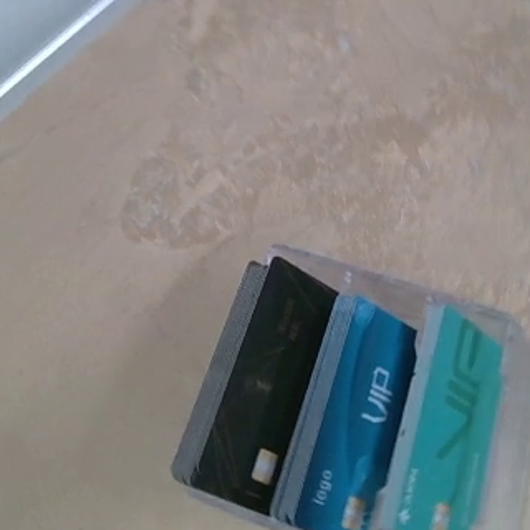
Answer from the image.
Query: How far to the left or right of where the gripper is pointing is the teal card near (x=438, y=472), in centimeters?
Result: 6.6 cm to the right.
Query: Relative to the claw's center line in the wrist camera, how far up or down is the teal card near (x=438, y=472), in centimeters?
Result: 12.8 cm down.
Query: By how much should the gripper move forward to bring its tips level with the teal card near (x=438, y=472), in centimeters?
Result: 9.9 cm.
